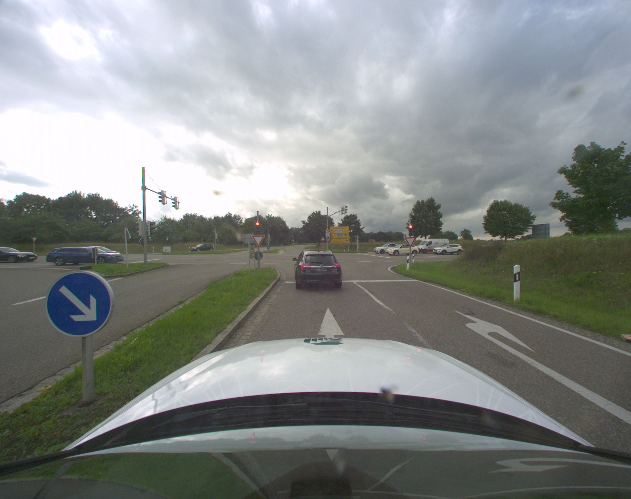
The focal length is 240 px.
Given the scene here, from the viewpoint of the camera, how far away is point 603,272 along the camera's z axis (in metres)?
7.28

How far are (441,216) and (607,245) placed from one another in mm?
43598

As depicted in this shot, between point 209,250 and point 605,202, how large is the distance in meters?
44.0

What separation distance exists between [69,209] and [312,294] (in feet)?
238

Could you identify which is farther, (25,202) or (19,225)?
(25,202)

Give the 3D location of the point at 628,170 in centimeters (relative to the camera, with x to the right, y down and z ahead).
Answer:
(1777, -441, 1360)

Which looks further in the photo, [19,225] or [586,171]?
[19,225]

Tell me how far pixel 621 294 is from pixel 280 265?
1738cm

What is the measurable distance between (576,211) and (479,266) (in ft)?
25.8

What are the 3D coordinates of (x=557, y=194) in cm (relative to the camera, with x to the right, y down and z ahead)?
(1544, -346, 1535)

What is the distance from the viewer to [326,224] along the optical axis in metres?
69.0

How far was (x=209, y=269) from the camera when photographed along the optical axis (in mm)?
16687

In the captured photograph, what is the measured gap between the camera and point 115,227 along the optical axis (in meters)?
50.2

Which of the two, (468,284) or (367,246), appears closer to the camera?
(468,284)

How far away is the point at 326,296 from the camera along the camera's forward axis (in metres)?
7.64

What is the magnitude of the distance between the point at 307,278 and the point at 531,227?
6171 centimetres

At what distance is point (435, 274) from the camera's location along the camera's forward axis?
13.3 meters

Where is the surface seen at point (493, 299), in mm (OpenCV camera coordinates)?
(5012, 1470, 6804)

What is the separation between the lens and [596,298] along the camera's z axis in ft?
21.0

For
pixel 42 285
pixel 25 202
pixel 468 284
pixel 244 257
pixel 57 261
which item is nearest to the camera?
pixel 468 284

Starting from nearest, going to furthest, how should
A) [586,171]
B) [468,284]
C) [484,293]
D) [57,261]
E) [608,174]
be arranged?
[484,293]
[468,284]
[608,174]
[586,171]
[57,261]

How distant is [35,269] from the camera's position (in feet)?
56.2

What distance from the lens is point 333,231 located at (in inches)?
1590
